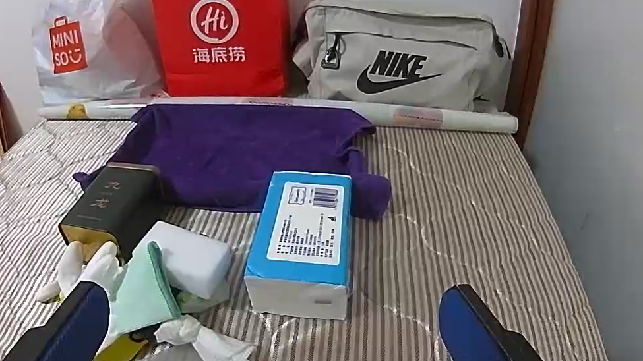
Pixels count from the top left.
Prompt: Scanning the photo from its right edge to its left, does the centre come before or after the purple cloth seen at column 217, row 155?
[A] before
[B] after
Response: A

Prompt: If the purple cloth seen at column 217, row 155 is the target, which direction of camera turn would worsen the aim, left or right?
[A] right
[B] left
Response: A

